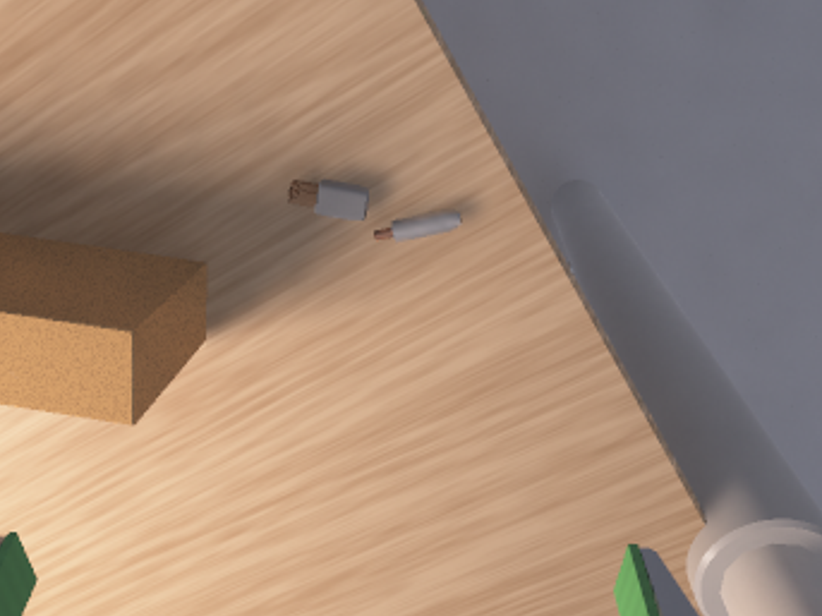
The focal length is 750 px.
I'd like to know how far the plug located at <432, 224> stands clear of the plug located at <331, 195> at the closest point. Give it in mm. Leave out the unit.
8
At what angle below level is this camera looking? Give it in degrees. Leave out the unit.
68
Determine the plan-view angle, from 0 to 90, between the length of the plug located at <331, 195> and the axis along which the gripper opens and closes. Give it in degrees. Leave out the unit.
8
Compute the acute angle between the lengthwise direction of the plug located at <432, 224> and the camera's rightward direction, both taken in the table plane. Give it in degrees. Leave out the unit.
13
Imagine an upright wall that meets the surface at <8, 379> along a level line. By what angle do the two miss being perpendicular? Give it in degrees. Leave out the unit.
0
